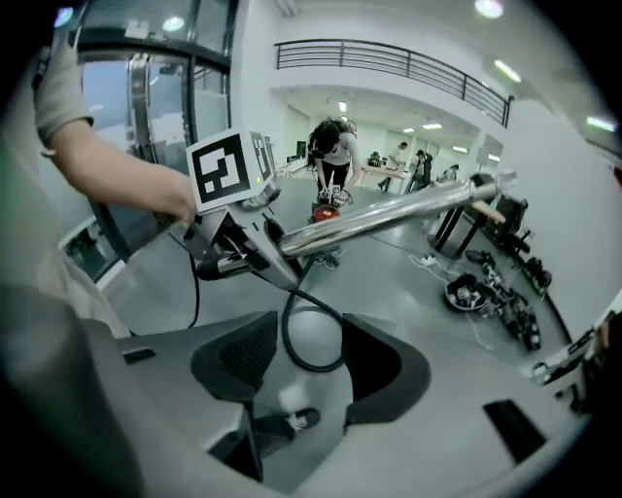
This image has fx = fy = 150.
Relative to the camera, the spot at (413, 296) sits at a depth of 1049 mm.
The picture puts the spot at (296, 107) at a depth of 4565 mm.
The spot at (261, 124) sits 2892 mm from the camera.
Seen from the camera, the spot at (434, 328) lies at a depth of 809 mm.
The spot at (281, 353) and the spot at (434, 328) are 1109 mm apart.
In the real scene, the spot at (261, 124) and the spot at (296, 107) are separated by 3095 mm, point to point.
